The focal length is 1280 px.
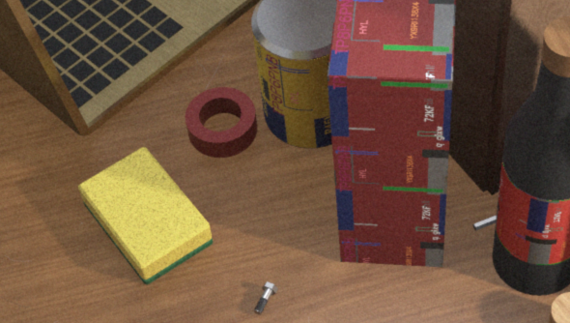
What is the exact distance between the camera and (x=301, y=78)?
2.921 feet

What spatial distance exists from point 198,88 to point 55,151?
121 millimetres

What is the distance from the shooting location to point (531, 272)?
2.794ft

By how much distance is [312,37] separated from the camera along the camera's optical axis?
2.886ft

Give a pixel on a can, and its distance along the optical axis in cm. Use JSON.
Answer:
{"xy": [296, 60], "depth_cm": 87.5}

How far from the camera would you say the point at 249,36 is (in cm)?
103.1

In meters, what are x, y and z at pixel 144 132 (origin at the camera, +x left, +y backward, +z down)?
(0.108, -0.981, -0.022)

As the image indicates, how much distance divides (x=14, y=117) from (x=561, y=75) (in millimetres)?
465

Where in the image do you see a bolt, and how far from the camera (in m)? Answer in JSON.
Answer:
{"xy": [265, 297], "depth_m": 0.880}

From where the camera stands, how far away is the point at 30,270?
916mm

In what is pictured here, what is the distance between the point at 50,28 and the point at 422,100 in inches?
15.82

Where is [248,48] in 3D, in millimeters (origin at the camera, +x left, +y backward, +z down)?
(29, -1024, -90)

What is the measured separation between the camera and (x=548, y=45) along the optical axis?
0.702 metres

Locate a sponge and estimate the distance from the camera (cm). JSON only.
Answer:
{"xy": [146, 215], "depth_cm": 90.6}

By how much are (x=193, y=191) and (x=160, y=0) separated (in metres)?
0.186

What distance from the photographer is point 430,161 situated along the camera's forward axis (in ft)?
2.602

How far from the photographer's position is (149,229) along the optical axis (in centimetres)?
89.9
